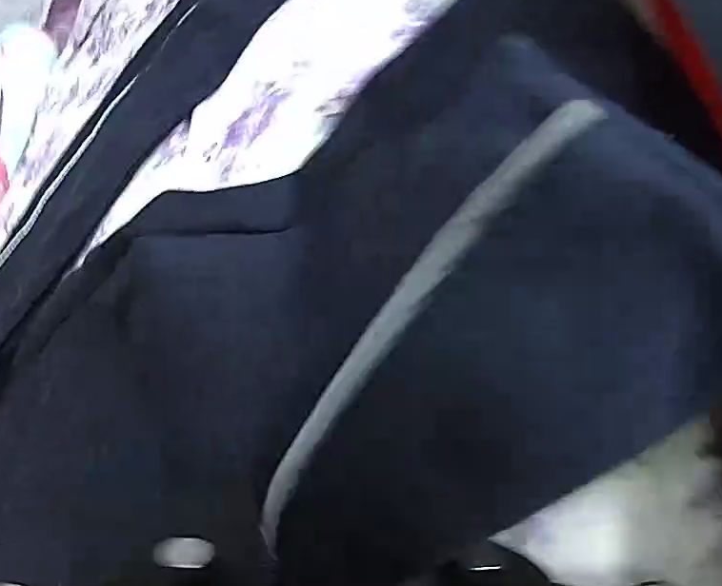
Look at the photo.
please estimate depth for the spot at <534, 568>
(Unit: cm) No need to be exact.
8
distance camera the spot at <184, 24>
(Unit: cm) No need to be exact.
34
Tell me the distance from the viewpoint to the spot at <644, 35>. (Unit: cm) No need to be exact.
11
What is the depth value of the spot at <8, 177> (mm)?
615
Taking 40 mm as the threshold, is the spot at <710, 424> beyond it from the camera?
Yep
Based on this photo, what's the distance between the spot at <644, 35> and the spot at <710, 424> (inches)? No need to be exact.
3
